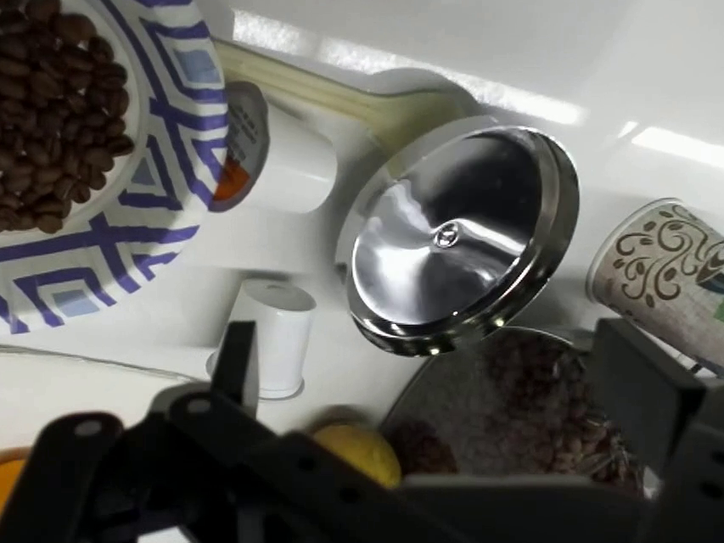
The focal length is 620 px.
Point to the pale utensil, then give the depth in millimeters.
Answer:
(356,106), 274 millimeters

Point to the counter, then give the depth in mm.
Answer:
(679, 53), 356 mm

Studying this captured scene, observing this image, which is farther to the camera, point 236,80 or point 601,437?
point 601,437

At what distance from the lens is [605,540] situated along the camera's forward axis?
0.289 feet

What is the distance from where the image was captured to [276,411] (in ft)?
1.203

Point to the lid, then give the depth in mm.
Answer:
(458, 243), 335 mm

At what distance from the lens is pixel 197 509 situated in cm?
11.5

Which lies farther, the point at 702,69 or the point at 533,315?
the point at 533,315

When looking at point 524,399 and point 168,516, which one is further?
point 524,399

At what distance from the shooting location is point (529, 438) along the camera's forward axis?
0.345m

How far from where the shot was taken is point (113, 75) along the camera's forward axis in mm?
217

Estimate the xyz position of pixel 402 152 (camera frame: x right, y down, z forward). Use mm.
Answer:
(18, -53, 280)

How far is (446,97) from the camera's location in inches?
11.62

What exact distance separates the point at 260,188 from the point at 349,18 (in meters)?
0.084

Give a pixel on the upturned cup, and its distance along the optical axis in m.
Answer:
(704, 289), 0.385 m

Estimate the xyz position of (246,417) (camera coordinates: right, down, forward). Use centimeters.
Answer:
(-2.1, 2.6, 11.1)

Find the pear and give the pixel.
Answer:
(361, 450)

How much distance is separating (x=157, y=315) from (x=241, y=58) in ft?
0.413

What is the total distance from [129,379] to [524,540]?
254 mm

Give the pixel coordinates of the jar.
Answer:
[509,409]

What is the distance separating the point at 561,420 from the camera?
0.336 metres

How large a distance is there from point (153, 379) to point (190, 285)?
58 millimetres

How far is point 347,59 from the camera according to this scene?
0.855ft
